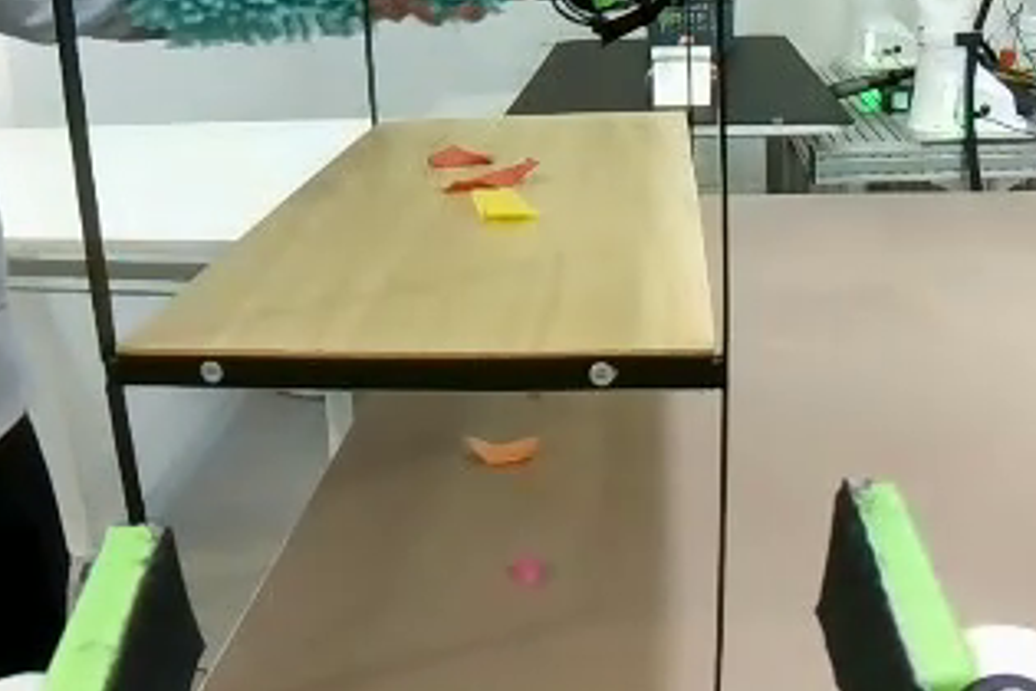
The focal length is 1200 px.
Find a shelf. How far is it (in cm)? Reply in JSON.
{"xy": [442, 278], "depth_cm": 43.6}
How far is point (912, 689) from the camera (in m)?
0.098
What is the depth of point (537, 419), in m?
0.674
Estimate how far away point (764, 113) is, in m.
2.009
